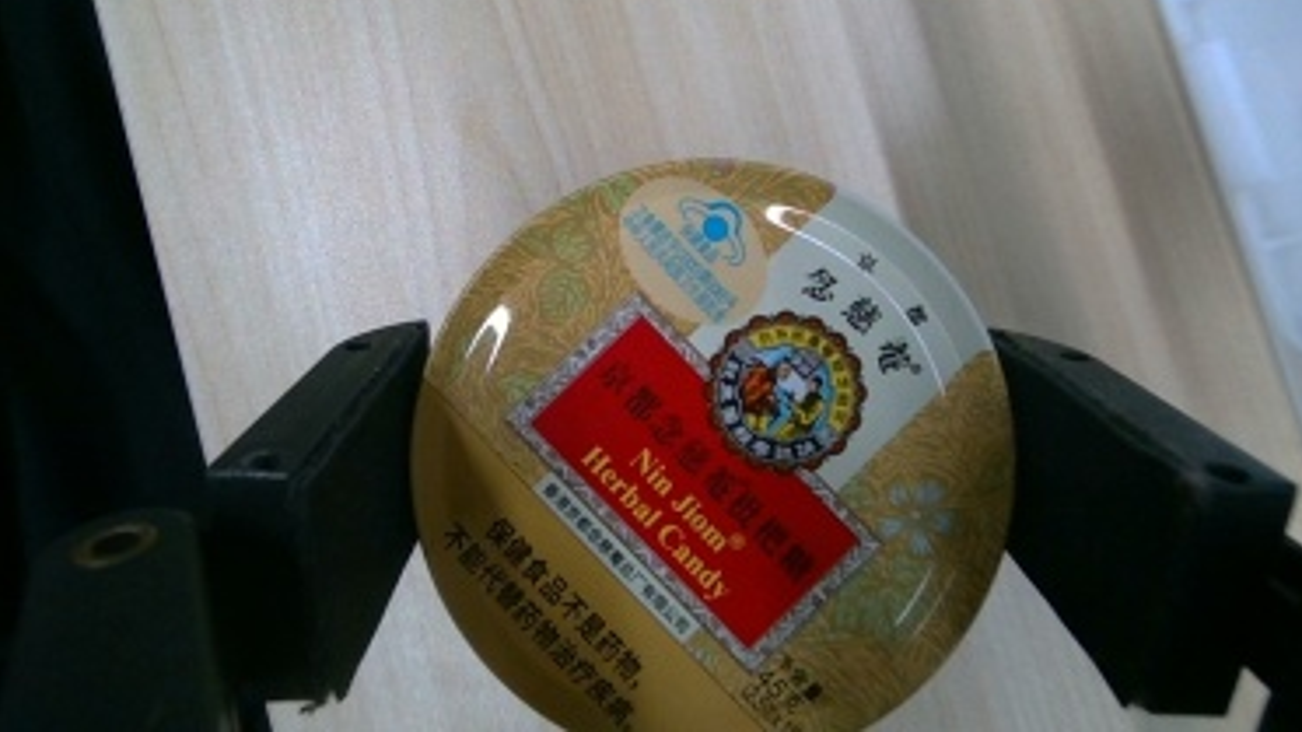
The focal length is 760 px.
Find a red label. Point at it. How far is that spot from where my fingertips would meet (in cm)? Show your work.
Where the fingertips would meet: at (685, 355), depth ≈ 11.2 cm
Red label: at (733, 520), depth ≈ 7.5 cm
Forward = object depth - fingertip depth = 7.5 - 11.2 = -3.7 cm
Right of the fingertips ≈ 0.2 cm
Down from the fingertips ≈ 1.4 cm
Total distance = √(forward² + right² + down²) = √((-3.7)² + 0.2² + 1.4²) = 4.0 cm
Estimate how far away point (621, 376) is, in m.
0.075
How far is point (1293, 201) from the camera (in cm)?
9.6
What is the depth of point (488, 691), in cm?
14.6
